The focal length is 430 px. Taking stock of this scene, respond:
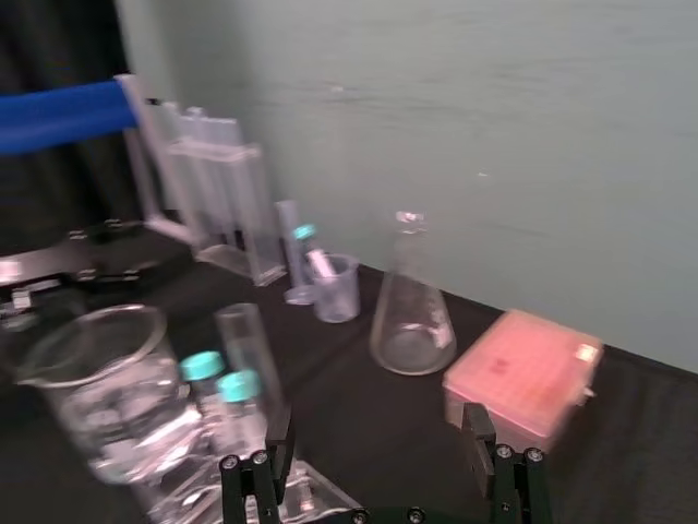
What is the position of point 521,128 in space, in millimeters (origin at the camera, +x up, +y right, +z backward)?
(213, 264, -658)

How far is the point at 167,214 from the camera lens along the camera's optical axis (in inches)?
35.63

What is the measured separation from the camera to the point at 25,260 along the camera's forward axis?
1.485 feet

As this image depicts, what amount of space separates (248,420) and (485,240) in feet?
2.053

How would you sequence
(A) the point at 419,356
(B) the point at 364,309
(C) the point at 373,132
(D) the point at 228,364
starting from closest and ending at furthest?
(A) the point at 419,356 < (D) the point at 228,364 < (B) the point at 364,309 < (C) the point at 373,132

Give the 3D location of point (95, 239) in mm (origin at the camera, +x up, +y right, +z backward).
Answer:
(33, -305, -510)

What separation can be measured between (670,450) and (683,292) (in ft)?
1.192

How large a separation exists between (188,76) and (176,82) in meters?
0.087

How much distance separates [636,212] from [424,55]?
0.411 metres

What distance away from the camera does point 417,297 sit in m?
0.400

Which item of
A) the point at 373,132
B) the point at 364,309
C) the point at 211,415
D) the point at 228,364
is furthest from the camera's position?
the point at 373,132

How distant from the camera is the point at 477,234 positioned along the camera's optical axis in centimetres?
80.0

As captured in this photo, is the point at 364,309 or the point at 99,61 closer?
the point at 364,309

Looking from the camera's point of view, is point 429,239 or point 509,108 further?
point 429,239

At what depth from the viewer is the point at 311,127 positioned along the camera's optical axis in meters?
0.993

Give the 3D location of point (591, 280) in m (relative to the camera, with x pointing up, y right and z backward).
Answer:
(-0.021, 0.387, -0.684)

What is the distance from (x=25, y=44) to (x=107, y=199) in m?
0.358

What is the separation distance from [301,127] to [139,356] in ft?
2.641

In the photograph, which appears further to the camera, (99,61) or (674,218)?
(99,61)

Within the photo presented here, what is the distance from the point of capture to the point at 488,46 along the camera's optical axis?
0.640 metres

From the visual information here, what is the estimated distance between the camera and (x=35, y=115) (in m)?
0.587

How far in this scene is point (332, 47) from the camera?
85.0cm

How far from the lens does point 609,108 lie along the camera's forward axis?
1.855ft
